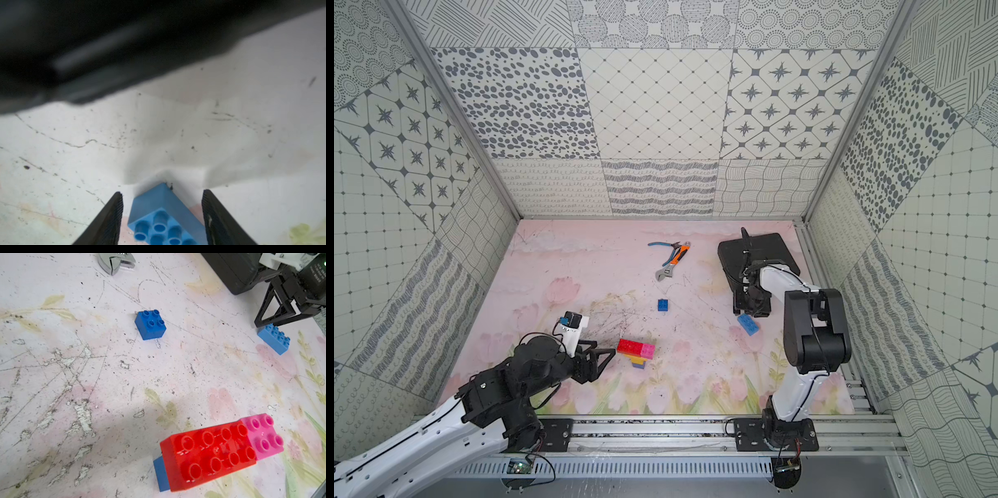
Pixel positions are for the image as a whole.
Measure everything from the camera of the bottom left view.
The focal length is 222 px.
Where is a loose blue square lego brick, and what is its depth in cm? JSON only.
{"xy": [150, 324], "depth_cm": 30.2}
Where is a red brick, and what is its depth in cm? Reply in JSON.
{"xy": [206, 456], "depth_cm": 14.7}
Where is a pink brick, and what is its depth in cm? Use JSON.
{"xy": [262, 435], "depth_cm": 17.5}
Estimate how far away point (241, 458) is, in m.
0.157
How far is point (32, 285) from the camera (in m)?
0.267
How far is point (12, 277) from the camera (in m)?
0.260
